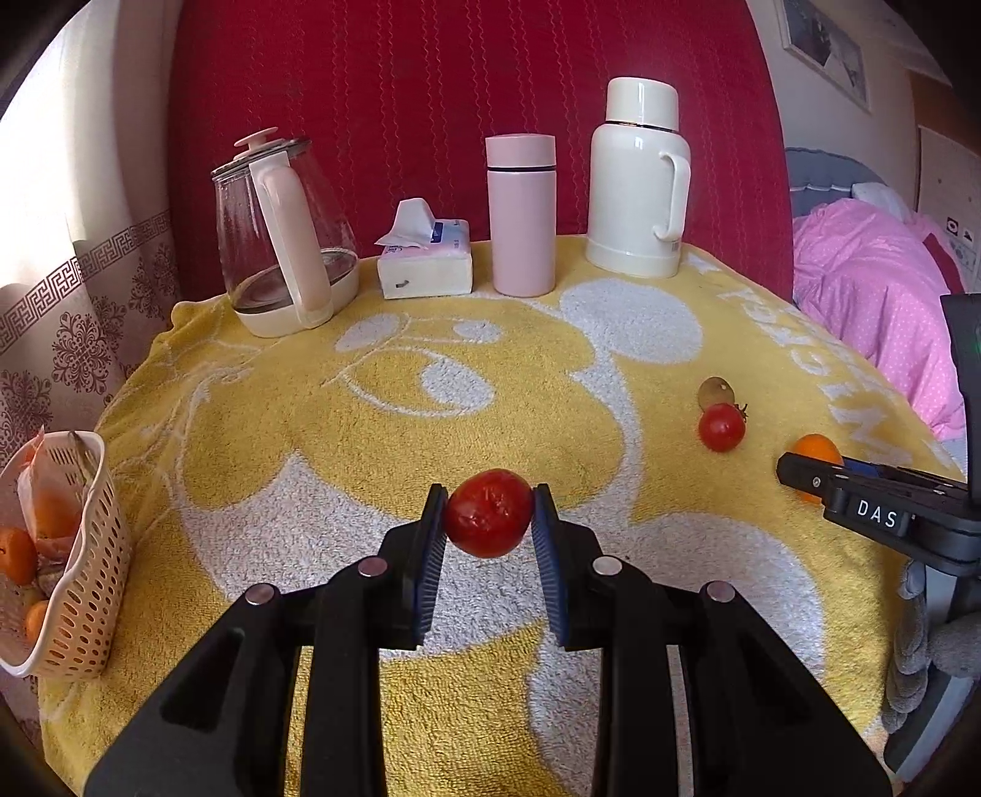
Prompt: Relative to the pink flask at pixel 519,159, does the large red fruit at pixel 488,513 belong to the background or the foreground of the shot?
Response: the foreground

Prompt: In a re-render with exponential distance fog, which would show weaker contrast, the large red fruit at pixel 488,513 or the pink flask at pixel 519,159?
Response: the pink flask

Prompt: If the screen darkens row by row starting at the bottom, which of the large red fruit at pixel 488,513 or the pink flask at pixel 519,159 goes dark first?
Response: the large red fruit

